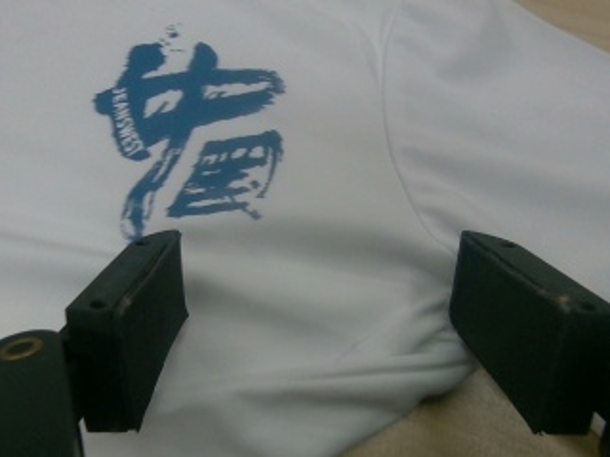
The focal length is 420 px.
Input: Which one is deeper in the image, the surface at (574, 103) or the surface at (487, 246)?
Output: The surface at (574, 103)
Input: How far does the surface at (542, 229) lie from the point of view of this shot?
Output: 11.5 centimetres
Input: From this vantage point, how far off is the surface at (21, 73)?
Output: 14.9 centimetres
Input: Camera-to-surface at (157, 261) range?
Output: 8.2 centimetres
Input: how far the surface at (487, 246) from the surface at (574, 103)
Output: 9.8 centimetres
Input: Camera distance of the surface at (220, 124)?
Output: 13.7 centimetres
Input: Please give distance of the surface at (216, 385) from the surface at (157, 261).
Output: 3.1 centimetres
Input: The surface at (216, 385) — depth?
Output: 9.0 centimetres
